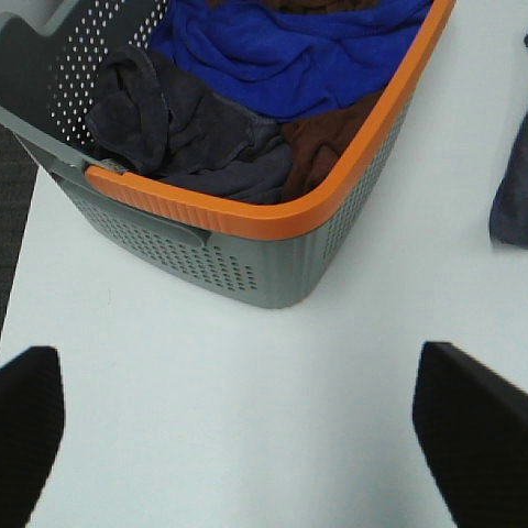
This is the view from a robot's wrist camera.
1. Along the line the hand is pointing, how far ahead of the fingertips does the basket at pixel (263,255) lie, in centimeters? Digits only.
21.4
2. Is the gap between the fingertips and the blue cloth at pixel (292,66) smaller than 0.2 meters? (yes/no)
no
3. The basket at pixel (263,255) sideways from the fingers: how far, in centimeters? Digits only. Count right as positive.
1.9
